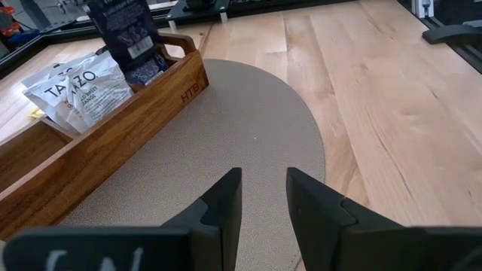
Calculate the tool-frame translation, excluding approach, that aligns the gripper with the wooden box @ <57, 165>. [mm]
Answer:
157 millimeters left; 31 millimeters down.
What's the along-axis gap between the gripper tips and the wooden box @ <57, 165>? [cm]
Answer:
7.5 centimeters.
